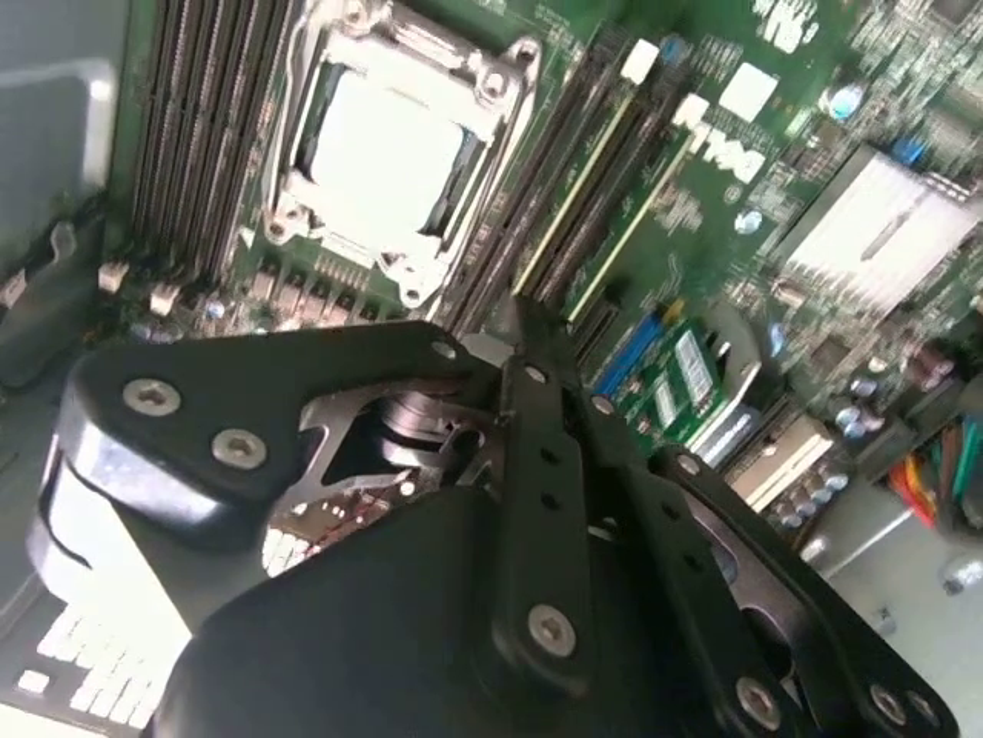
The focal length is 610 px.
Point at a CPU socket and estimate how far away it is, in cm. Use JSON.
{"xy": [404, 122], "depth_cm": 19.6}
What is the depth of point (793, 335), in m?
0.232
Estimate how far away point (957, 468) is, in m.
0.214
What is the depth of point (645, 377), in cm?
21.9
